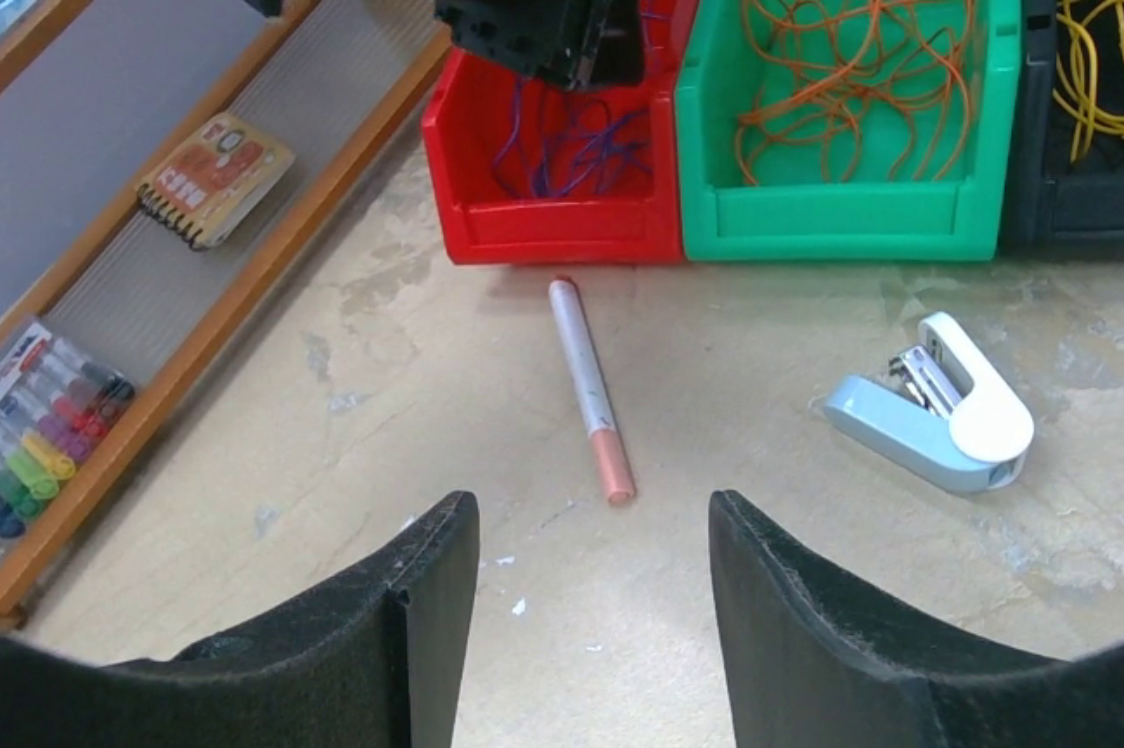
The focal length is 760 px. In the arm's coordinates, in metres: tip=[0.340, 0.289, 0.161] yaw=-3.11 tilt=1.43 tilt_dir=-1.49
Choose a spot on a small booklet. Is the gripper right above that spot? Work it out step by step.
Small booklet: at (200, 191)
Spot straight below the gripper: (733, 666)
Offset right in the image ≈ -0.302 m
Offset up in the image ≈ 0.303 m
Image right, in the arm's axes = (cos(yaw), sin(yaw)) = (cos(-3.11), sin(-3.11)) = (-1.000, -0.032)
Image up, in the arm's axes = (-sin(yaw), cos(yaw)) = (0.032, -1.000)
Move = offset right * image right + offset up * image up = -0.302 * (-1.000, -0.032) + 0.303 * (0.032, -1.000) = (0.312, -0.293) m
New position = tip + move = (0.340, 0.289) + (0.312, -0.293) = (0.652, -0.004) m
Distance to move = sqrt(0.312^2 + (-0.293)^2) = 0.428 m
Lined up (within 0.02 m)? 0.428 >= 0.02, so no
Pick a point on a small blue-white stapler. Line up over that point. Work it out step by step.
Small blue-white stapler: at (949, 425)
Spot straight below the gripper: (733, 666)
Offset right in the image ≈ 0.086 m
Offset up in the image ≈ 0.068 m
Image right, in the arm's axes = (cos(yaw), sin(yaw)) = (cos(-3.11), sin(-3.11)) = (-1.000, -0.032)
Image up, in the arm's axes = (-sin(yaw), cos(yaw)) = (0.032, -1.000)
Move = offset right * image right + offset up * image up = 0.086 * (-1.000, -0.032) + 0.068 * (0.032, -1.000) = (-0.084, -0.071) m
New position = tip + move = (0.340, 0.289) + (-0.084, -0.071) = (0.256, 0.218) m
Distance to move = sqrt((-0.084)^2 + (-0.071)^2) = 0.110 m
Lined up before moving (within 0.02 m)? 0.110 >= 0.02, so no
